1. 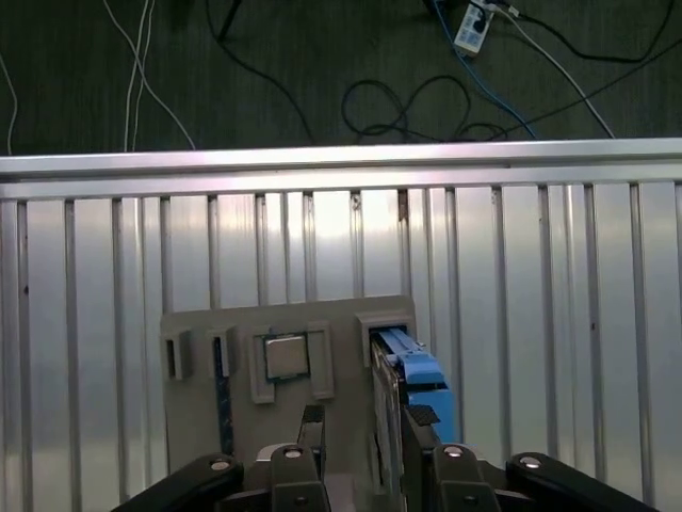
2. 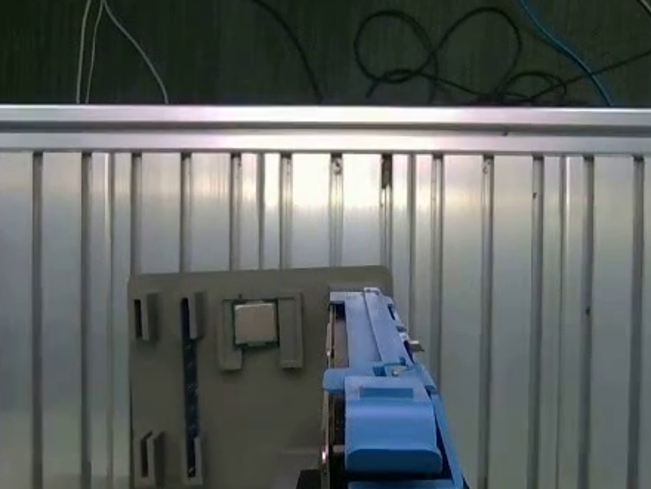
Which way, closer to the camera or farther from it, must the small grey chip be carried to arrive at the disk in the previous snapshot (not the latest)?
closer

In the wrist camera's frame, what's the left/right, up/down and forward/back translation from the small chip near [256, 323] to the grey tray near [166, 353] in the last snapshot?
left by 7.2 cm; down by 2.4 cm; forward by 1.0 cm

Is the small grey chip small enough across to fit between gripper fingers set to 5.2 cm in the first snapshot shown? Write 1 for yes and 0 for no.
1

